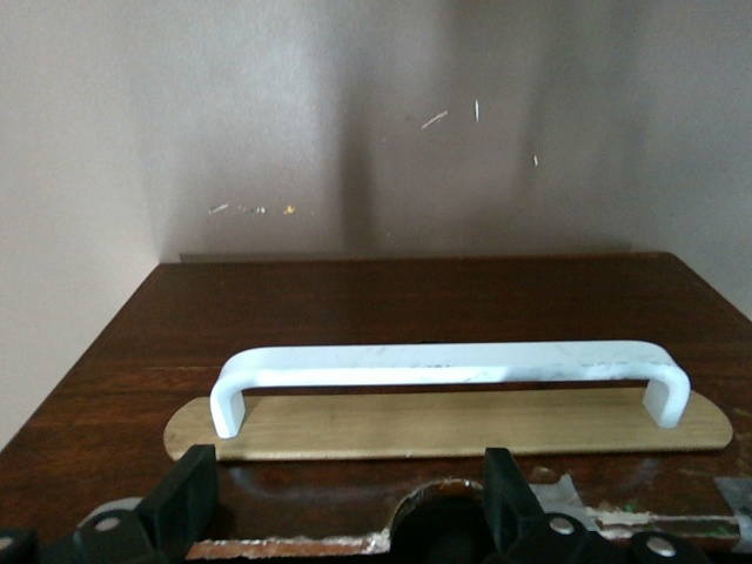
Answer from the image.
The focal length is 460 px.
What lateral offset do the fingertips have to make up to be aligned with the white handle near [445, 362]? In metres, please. right: 0.033
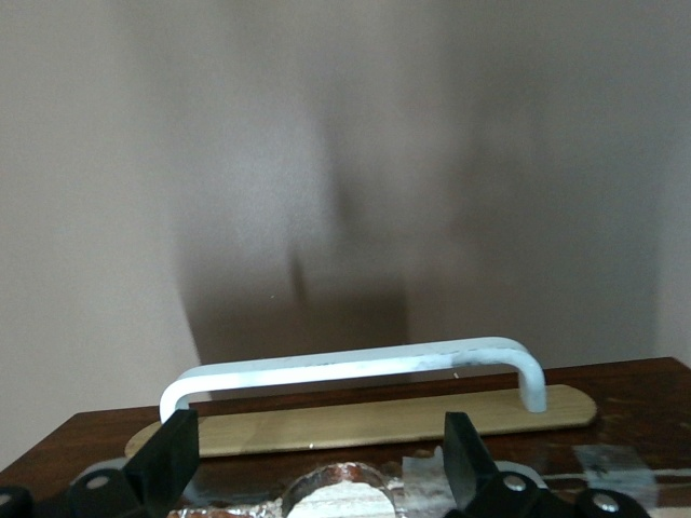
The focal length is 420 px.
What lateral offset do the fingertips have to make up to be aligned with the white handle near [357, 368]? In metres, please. right: 0.014
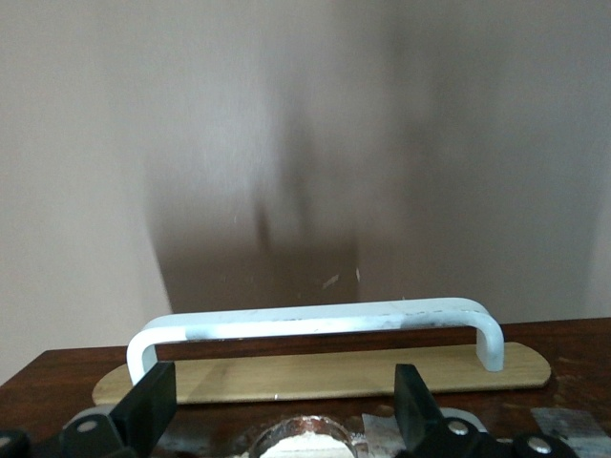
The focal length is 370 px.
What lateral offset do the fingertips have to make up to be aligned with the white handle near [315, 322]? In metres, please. right: 0.013
